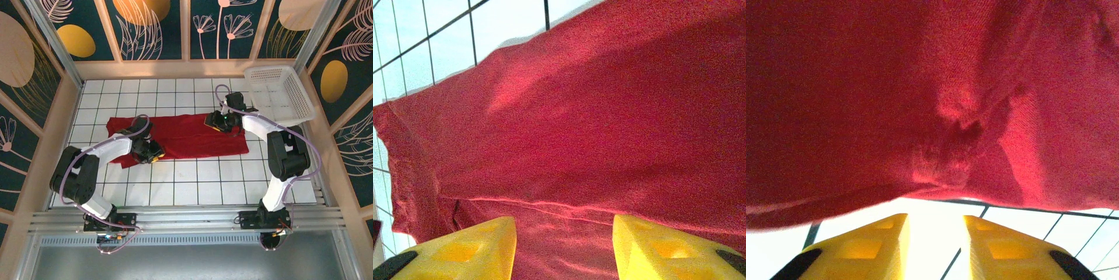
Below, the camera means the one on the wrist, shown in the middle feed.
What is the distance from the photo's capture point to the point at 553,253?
19.9 centimetres

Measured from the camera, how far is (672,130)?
126 millimetres

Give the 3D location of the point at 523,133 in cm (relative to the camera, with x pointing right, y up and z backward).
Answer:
(-3.1, 0.7, -20.0)

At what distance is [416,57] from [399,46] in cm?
6.5

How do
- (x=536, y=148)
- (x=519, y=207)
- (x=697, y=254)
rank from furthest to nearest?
(x=519, y=207)
(x=536, y=148)
(x=697, y=254)

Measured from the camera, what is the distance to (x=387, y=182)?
0.49m

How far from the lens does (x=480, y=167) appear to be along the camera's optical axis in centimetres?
25.1

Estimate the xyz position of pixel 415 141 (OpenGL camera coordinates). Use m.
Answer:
(-0.225, 0.002, -0.356)

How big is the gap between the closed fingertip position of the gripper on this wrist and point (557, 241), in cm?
11.2

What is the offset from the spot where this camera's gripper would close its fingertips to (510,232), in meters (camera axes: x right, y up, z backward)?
(-0.020, 0.001, 0.008)

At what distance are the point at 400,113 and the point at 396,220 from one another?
217 mm

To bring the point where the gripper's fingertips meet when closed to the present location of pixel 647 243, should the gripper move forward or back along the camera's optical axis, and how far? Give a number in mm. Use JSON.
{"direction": "back", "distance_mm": 27}

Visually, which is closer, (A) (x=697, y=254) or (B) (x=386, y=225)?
(A) (x=697, y=254)

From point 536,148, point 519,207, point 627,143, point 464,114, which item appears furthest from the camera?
point 464,114

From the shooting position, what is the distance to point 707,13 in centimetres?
10.8

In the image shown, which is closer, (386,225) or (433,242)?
(433,242)

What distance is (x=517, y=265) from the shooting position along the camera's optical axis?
23.1 cm

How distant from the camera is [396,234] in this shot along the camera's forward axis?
1.626ft

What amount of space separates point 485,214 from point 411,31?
273 mm

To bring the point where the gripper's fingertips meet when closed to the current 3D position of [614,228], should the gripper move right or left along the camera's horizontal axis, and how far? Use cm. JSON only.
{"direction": "right", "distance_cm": 2.0}

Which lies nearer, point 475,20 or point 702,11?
point 702,11

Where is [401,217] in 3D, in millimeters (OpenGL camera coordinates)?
(-299, -142, -433)

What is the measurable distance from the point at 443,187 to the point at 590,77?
0.26 m

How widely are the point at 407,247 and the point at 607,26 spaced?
0.55 metres

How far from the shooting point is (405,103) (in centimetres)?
36.3

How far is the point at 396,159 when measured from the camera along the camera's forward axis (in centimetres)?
41.3
